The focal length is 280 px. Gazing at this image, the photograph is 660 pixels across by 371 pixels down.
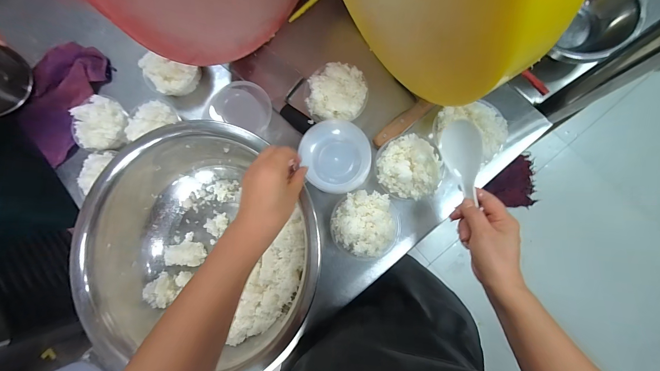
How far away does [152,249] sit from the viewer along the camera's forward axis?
0.509 m

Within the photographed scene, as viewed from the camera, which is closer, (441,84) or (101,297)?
(441,84)

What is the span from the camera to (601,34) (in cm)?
49.9

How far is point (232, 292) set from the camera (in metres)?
0.291

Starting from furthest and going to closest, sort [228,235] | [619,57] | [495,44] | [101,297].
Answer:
[101,297] → [619,57] → [228,235] → [495,44]

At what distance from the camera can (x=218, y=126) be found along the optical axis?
0.431 meters

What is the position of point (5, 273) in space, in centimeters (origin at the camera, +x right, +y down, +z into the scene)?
(-102.4, 27.9, 87.6)

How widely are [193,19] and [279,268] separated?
40.7 cm

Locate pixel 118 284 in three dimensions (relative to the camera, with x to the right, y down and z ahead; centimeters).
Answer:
(-35.7, 16.8, 46.9)

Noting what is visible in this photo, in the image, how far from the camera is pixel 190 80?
1.779 ft

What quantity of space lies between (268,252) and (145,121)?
1.085 ft

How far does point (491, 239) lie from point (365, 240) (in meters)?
0.181

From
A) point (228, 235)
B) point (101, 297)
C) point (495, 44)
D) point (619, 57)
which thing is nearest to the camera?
point (495, 44)

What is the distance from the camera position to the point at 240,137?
428mm

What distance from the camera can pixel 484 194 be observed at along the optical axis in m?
0.362

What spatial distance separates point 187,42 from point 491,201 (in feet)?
1.610

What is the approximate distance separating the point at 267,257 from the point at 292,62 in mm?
390

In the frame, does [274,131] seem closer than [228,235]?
No

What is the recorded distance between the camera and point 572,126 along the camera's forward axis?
1.144 metres

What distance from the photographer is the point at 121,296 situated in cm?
46.8

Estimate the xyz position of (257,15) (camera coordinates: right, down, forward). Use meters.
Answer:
(-0.129, -0.306, 0.497)

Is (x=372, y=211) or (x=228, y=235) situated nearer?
(x=228, y=235)

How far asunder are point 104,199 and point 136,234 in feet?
0.264
